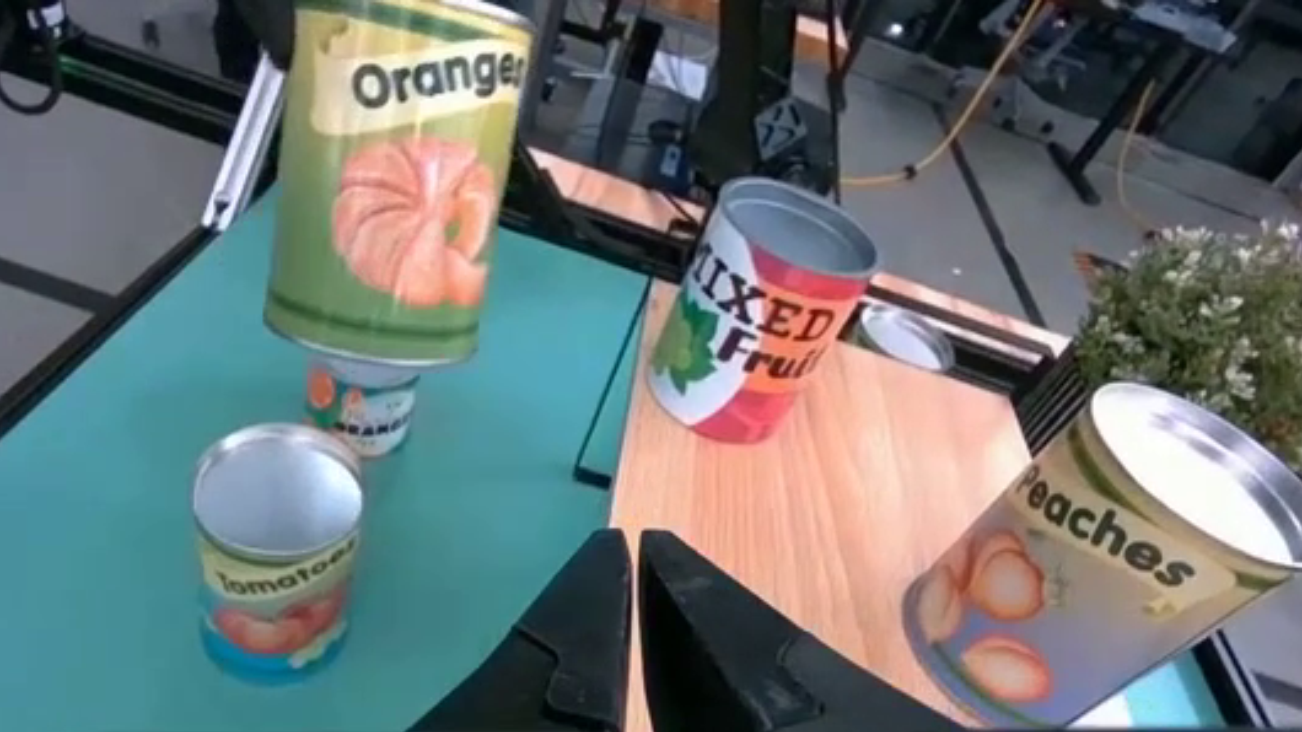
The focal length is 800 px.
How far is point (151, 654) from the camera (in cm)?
34.7
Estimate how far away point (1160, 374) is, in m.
0.465
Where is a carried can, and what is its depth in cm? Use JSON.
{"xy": [411, 65], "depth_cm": 20.1}
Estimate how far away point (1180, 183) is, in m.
4.324
